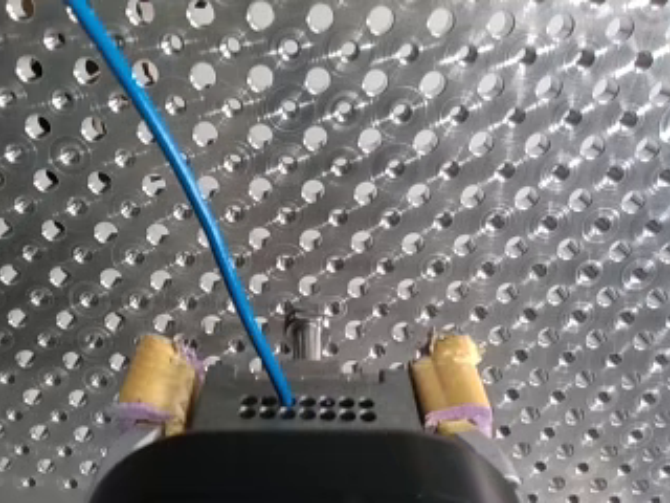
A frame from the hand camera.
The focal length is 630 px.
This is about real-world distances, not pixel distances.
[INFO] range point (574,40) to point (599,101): 24mm
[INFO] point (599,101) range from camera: 230mm
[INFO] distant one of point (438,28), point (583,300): Point (583,300)
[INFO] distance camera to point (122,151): 230mm
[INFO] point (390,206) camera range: 243mm
